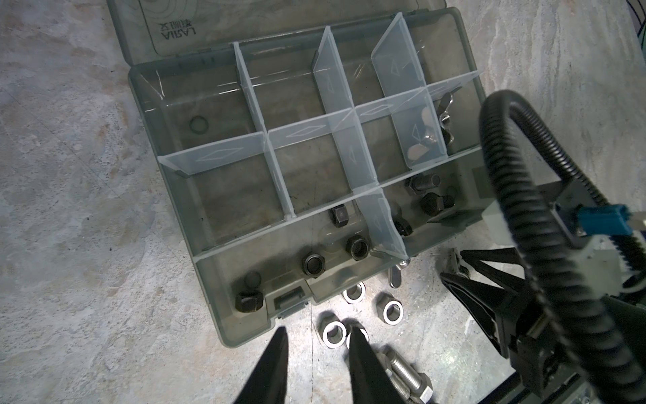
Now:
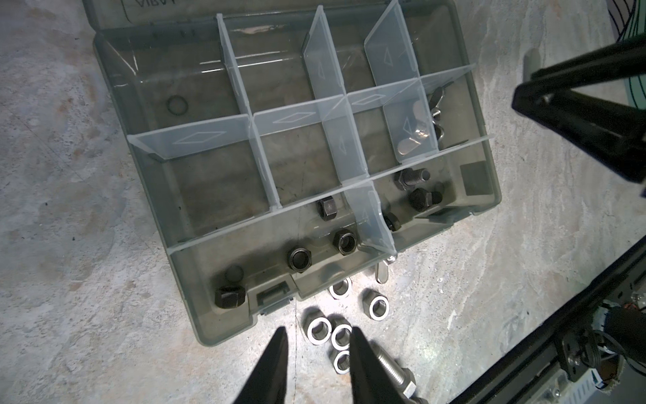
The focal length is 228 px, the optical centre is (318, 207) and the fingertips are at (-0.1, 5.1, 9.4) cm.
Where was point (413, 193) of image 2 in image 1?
[424, 198]
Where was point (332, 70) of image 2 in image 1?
[340, 85]
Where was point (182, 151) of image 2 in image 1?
[204, 166]
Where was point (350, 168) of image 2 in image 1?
[360, 176]
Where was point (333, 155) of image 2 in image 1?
[344, 164]
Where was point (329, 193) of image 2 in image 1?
[341, 201]
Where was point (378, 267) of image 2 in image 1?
[391, 272]
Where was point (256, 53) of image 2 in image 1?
[269, 73]
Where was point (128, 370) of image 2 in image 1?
[158, 370]
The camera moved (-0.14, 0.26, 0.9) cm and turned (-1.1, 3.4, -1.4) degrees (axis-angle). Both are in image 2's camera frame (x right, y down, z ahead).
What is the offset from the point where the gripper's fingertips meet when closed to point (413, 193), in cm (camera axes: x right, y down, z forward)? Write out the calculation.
In image 1: (424, 198)
Lens distortion: small
Without the rotation = (424, 198) rotated by (1.1, -3.4, 1.4) degrees = (408, 196)
Shift in x = 408 − 413 = -5 px, too small to triangulate
Estimated depth ≈ 24.8 cm
Right of the camera = (x − centre x) × depth / focal length = (413 − 318) × 24.8 / 228 = 10.3 cm
Down from the camera = (y − centre y) × depth / focal length = (193 − 207) × 24.8 / 228 = -1.5 cm
From the fingertips = (right, down, depth) − fingertips = (10.3, -1.5, 24.8) − (-0.1, 5.1, 9.4) = (10.4, -6.6, 15.4) cm
Between the fingers? no
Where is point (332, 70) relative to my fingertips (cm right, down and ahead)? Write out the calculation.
In image 1: (340, 85)
Lens distortion: small
Without the rotation = (340, 85) rotated by (1.1, -3.4, 1.4) degrees = (330, 80)
Shift in y = 80 − 70 = 10 px
Pixels from centre = 80 − 207 = -127 px
Depth = (focal length × move down − pixels from centre × move ahead) / shift = (228 × 0.26 − (-127) × 0.9) / 10 = (59.28 − (-114.3)) / 10 = 173.58 / 10 = 17.4 cm
Right of the camera ≈ 1.1 cm
Down from the camera ≈ -9.8 cm
From the fingertips = (right, down, depth) − fingertips = (1.1, -9.8, 17.4) − (-0.1, 5.1, 9.4) = (1.2, -14.9, 8.0) cm
Between the fingers? no
